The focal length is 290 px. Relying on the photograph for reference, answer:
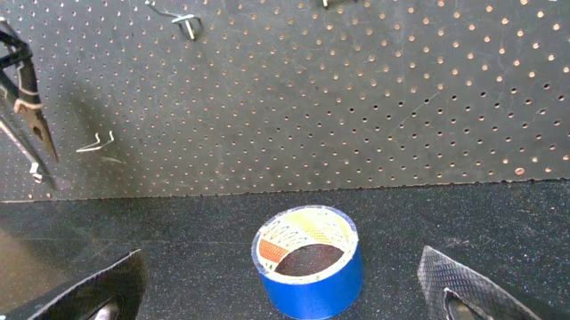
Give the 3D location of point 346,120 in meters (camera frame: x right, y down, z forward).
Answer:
(0.073, -0.049, 0.335)

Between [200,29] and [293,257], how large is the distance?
0.271 m

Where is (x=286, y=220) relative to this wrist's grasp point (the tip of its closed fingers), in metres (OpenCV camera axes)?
(0.002, 0.025, 0.177)

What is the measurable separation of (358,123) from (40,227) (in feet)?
1.705

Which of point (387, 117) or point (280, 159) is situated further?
point (280, 159)

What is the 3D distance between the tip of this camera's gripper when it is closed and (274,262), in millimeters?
184

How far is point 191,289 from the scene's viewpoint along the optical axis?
294 millimetres

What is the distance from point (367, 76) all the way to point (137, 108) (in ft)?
1.000

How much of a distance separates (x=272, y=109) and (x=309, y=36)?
9.2 centimetres

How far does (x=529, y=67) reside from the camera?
0.268 m

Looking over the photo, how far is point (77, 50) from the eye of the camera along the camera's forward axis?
384 mm

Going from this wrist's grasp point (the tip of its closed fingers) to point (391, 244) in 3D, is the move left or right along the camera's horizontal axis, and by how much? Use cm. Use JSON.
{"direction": "right", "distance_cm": 10.6}

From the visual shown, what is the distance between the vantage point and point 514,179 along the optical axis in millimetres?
316

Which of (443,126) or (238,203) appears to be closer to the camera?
(443,126)

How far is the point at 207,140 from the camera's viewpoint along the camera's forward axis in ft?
1.299

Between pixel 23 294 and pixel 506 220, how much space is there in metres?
0.533

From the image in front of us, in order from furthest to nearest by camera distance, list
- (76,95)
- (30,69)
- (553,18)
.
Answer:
1. (76,95)
2. (30,69)
3. (553,18)

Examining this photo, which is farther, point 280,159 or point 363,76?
point 280,159

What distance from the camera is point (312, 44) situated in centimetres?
30.7

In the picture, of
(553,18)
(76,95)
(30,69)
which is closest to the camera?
(553,18)

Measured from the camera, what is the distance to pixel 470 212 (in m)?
0.295

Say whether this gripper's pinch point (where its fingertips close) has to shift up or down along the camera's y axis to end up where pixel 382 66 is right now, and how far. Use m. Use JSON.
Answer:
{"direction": "up", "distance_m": 0.130}

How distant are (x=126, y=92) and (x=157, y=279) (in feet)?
0.817

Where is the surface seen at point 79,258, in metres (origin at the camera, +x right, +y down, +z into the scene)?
(-0.266, 0.125, 0.378)

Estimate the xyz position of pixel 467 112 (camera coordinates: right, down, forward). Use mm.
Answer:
(189, -52, 299)

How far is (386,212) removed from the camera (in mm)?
324

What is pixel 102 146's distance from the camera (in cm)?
44.8
